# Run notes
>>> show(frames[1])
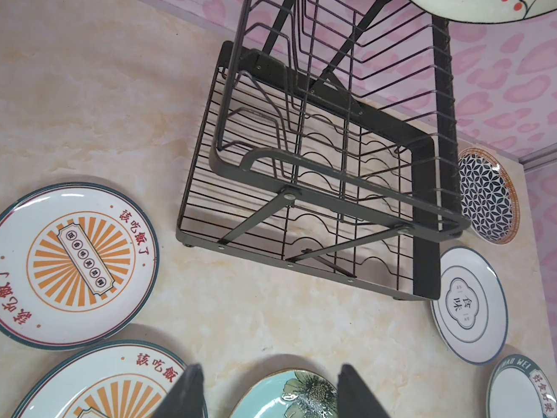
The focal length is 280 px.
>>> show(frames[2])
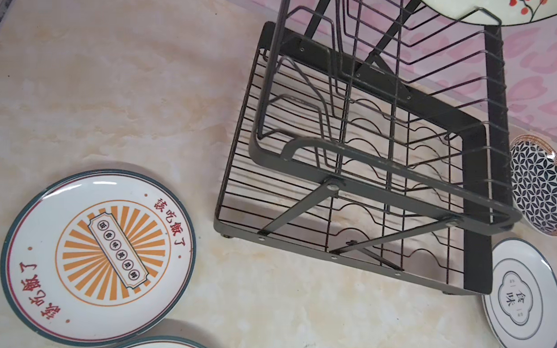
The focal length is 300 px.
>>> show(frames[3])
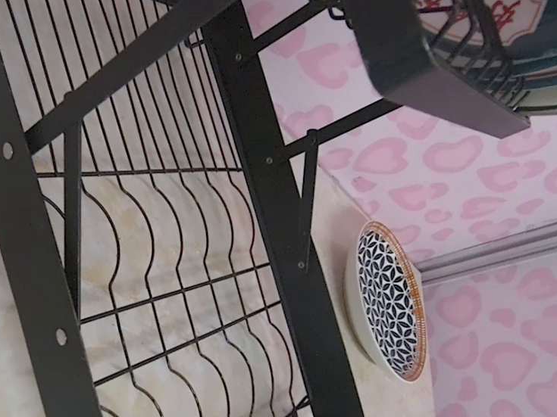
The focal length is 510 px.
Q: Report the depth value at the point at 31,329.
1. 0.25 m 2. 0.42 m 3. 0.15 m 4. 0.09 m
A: 1. 0.25 m
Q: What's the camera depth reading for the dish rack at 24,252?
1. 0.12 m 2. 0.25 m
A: 2. 0.25 m
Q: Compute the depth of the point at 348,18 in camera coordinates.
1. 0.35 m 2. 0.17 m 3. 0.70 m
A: 2. 0.17 m
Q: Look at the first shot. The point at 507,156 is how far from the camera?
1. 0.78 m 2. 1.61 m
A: 1. 0.78 m
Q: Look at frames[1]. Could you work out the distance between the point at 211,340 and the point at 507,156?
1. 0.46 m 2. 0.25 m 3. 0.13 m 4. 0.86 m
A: 4. 0.86 m
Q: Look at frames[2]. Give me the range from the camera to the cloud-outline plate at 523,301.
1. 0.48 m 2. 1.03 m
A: 1. 0.48 m
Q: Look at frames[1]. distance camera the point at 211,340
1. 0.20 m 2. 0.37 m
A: 2. 0.37 m
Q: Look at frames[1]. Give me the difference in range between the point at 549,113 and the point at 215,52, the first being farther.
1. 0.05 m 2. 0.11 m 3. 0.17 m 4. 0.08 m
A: 3. 0.17 m
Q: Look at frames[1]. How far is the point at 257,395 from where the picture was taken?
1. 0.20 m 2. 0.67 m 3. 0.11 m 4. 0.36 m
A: 4. 0.36 m
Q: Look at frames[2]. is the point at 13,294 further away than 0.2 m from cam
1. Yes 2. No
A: 1. Yes
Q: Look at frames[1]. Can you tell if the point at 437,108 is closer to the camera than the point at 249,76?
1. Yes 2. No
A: 1. Yes
